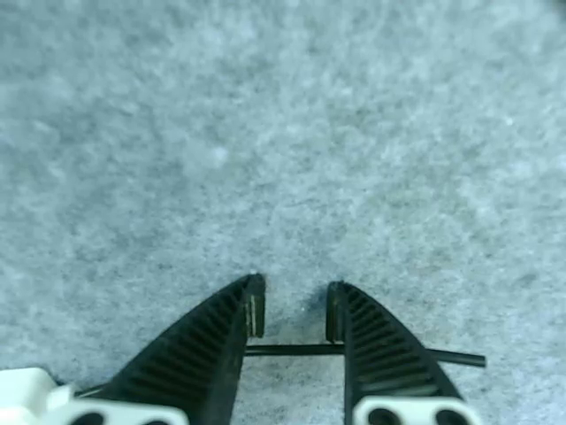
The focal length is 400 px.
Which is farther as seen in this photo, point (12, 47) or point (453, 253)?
point (453, 253)

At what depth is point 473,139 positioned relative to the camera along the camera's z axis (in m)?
0.095

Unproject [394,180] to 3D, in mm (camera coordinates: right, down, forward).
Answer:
(25, -8, 100)

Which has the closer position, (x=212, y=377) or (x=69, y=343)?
(x=212, y=377)

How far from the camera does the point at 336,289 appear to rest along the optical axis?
11.4 cm

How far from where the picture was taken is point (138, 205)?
102mm

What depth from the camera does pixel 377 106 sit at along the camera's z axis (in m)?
0.090

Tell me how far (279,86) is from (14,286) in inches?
3.72

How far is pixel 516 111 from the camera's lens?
92 mm

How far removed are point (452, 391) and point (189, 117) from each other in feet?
0.260

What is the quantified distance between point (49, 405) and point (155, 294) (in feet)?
0.189

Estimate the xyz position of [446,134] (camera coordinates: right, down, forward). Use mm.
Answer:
(36, -19, 94)

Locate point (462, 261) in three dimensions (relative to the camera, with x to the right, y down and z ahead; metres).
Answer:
(0.048, 0.014, 0.115)

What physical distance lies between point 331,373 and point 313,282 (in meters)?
0.042

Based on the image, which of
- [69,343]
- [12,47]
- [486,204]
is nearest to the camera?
[12,47]

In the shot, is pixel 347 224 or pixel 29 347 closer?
pixel 347 224

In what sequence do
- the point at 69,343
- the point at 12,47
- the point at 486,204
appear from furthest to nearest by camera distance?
the point at 69,343
the point at 486,204
the point at 12,47

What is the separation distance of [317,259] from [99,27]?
0.249 ft

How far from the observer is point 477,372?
0.142 metres

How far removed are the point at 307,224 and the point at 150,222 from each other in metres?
0.041

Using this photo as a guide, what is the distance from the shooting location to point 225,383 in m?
0.085

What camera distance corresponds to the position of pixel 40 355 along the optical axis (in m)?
0.131

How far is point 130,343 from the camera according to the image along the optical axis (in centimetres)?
12.9
